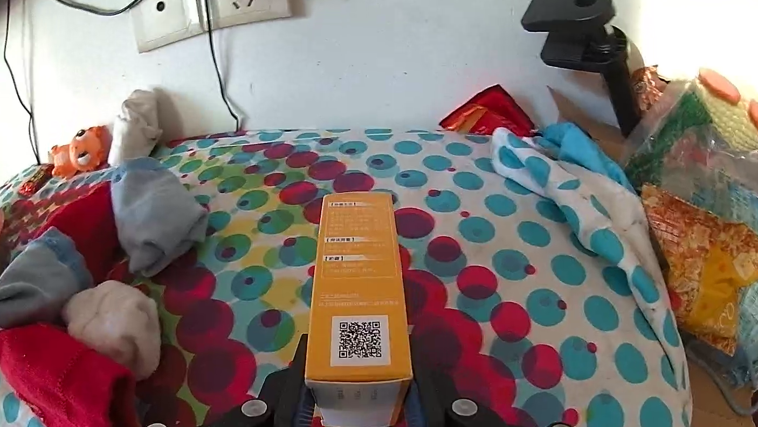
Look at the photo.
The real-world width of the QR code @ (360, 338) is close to 1.6 centimetres.
